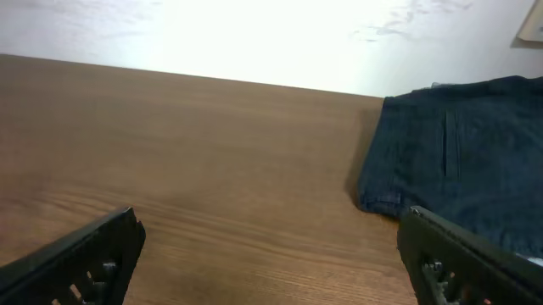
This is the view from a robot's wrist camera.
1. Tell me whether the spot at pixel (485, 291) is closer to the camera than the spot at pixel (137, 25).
Yes.
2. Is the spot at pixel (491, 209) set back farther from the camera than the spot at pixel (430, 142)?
No.
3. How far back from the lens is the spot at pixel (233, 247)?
Approximately 281 mm.
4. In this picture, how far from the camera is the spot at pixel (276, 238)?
Approximately 292 mm.
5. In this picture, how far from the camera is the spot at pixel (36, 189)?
Approximately 334 mm.
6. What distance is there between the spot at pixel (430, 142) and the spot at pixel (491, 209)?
Approximately 107 mm.
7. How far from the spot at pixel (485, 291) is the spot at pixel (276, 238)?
Approximately 243 mm.
